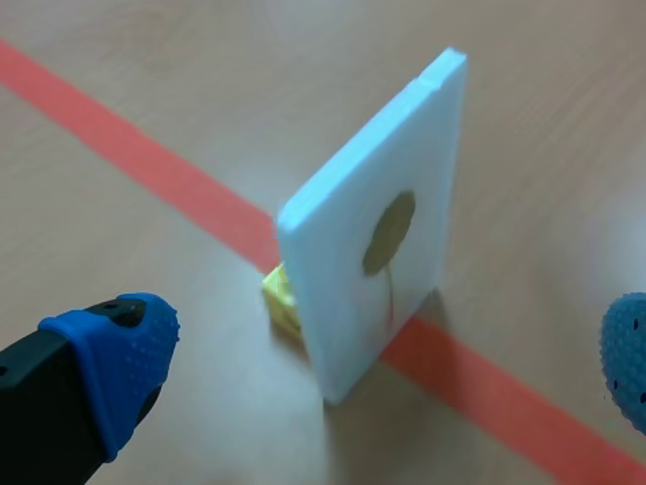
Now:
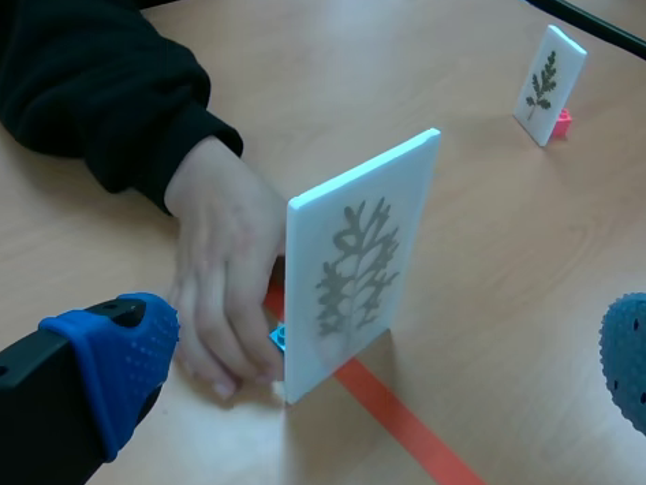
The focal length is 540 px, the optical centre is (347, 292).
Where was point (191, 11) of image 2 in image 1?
out of view
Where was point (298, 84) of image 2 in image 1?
out of view
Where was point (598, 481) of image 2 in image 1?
out of view
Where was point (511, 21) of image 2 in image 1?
out of view
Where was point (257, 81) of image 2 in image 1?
out of view
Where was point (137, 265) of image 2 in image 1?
out of view
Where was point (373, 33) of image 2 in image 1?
out of view
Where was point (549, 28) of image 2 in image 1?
out of view
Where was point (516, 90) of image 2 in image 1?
out of view
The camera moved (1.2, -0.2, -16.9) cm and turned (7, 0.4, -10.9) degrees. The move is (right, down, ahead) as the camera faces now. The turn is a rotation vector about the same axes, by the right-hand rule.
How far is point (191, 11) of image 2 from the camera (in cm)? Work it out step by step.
Match in image 1: out of view, so can't triangulate
Estimated depth ≈ 55.3 cm
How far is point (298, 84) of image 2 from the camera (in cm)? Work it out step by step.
Match in image 1: out of view, so can't triangulate
Estimated depth ≈ 49.3 cm
